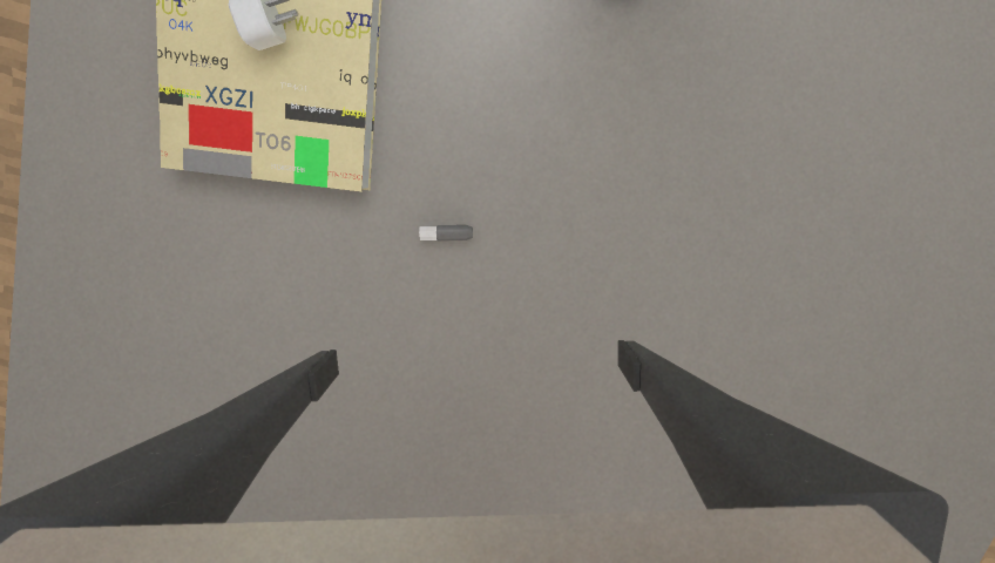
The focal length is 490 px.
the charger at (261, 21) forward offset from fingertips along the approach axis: 8 inches
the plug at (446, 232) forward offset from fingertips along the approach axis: 10 inches
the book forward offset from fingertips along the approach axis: 10 inches
